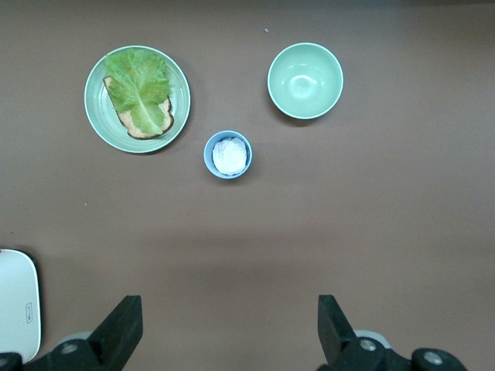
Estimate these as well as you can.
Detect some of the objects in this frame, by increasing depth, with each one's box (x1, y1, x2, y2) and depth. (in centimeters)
small blue bowl: [203, 130, 252, 179], 52.9 cm
green lettuce leaf: [104, 49, 170, 134], 54.5 cm
white plastic device: [0, 249, 41, 363], 55.9 cm
bread slice: [104, 77, 174, 139], 56.4 cm
green bowl: [84, 46, 191, 153], 57.0 cm
green bowl: [268, 43, 343, 119], 57.1 cm

